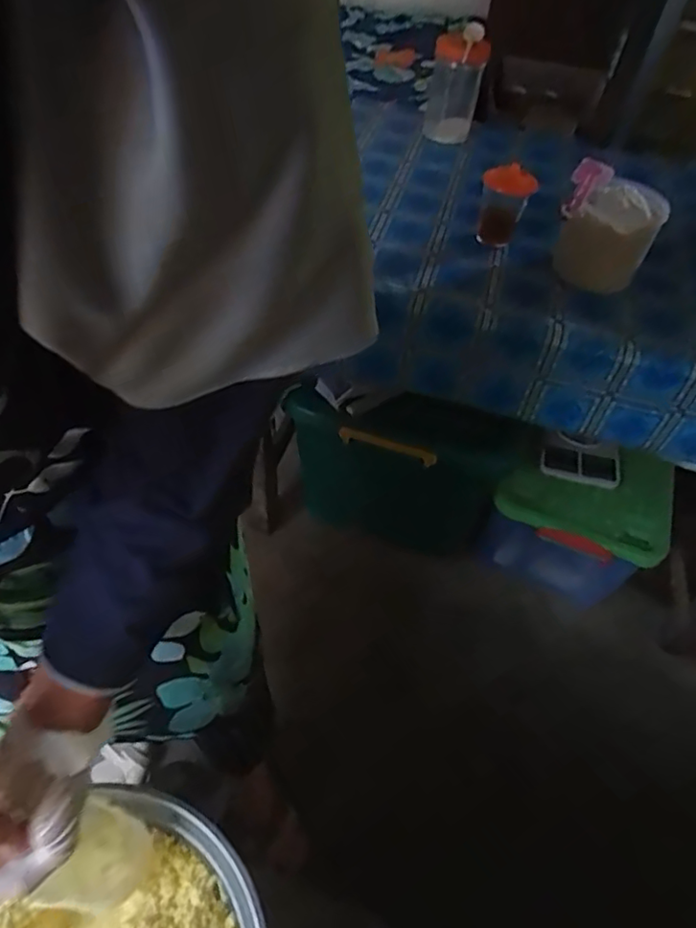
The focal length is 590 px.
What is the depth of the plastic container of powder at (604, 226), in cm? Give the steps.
Opposite edges: (629, 180), (574, 286)
Real span ≈ 17.5 cm
Span in the image = √((629 − 574)² + (286 − 180)²) = 119 px
Distance = focal length × real span ÷ span in the image = 590 × 17.5 ÷ 119 = 86.8 cm
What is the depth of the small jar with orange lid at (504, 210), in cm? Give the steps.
Opposite edges: (520, 164), (478, 242)
Real span ≈ 13.4 cm
Span in the image = √((520 − 478)² + (242 − 164)²) = 89 px
Distance = focal length × real span ÷ span in the image = 590 × 13.4 ÷ 89 = 88.8 cm
